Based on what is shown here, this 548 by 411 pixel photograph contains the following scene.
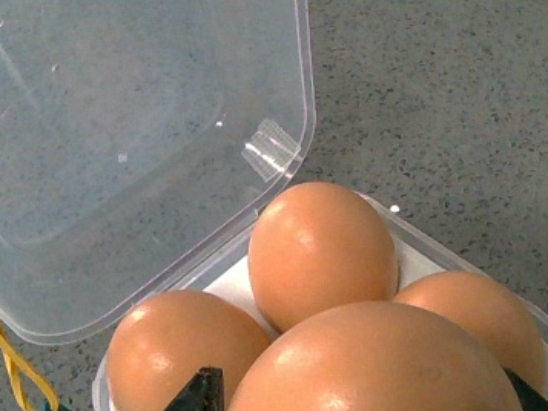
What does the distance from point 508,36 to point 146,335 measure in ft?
0.764

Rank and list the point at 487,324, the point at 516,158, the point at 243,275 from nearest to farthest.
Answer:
the point at 487,324 < the point at 243,275 < the point at 516,158

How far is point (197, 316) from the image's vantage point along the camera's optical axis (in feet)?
0.475

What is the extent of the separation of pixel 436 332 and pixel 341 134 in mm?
192

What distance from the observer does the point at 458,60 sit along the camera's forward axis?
285 millimetres

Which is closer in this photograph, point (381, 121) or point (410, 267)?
point (410, 267)

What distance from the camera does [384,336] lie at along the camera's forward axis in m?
0.078

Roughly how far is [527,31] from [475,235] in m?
0.128

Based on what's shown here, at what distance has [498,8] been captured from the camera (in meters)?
0.307

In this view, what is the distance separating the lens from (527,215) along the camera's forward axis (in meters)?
0.216

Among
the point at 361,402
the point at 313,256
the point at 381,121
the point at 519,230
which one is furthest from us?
the point at 381,121

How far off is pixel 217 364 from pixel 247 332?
13 millimetres

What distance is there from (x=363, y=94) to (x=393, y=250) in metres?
0.134

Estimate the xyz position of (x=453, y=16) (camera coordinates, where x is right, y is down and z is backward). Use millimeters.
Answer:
(90, -94, -310)

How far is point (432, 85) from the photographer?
27.7 cm

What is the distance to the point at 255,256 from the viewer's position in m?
0.162

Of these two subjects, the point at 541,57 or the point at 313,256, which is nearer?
the point at 313,256

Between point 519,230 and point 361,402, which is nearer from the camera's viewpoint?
point 361,402

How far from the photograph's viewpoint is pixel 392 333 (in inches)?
3.10

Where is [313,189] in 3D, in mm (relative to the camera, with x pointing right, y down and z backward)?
(11, -4, -162)

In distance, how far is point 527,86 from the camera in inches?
10.37

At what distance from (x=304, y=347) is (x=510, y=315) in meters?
0.071

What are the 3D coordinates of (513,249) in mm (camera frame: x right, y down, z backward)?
(83, 15, -208)
